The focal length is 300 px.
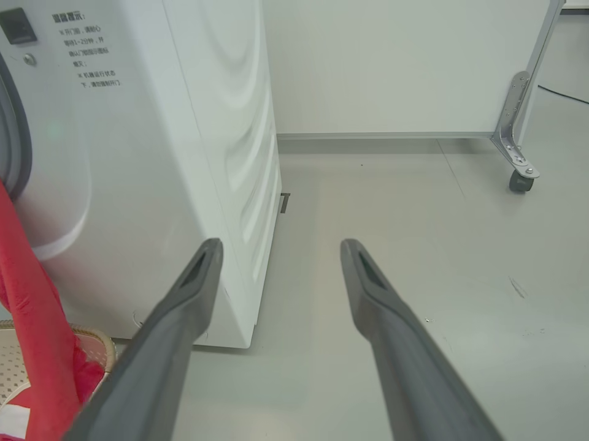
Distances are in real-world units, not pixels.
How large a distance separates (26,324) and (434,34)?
0.921 meters

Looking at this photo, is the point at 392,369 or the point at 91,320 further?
the point at 91,320

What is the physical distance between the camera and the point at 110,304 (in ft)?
1.265

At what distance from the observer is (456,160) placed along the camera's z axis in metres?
0.906

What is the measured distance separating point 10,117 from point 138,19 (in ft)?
0.516

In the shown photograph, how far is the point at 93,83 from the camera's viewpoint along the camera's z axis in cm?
19.6

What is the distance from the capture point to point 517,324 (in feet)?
1.627

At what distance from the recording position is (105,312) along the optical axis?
1.314 feet

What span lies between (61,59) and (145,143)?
0.072m

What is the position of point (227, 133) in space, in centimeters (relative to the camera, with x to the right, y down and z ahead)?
(-8.3, -10.5, 36.0)

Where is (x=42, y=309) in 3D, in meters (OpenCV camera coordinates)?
(-0.282, 0.098, 0.295)

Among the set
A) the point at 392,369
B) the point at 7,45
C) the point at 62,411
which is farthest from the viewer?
the point at 62,411

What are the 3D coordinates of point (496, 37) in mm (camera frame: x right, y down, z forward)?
(451, -412, 726)

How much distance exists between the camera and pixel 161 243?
29.7cm

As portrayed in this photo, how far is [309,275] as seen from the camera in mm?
604

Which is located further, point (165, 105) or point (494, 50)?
point (494, 50)

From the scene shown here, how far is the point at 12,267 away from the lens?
0.890ft

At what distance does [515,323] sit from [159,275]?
55.2 cm

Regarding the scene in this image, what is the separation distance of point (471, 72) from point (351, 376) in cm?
75.8

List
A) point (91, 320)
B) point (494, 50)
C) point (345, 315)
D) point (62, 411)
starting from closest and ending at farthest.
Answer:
point (62, 411)
point (91, 320)
point (345, 315)
point (494, 50)

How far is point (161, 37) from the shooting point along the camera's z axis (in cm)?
21.1

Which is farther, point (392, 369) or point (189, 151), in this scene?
point (189, 151)

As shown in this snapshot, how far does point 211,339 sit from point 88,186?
0.286 meters
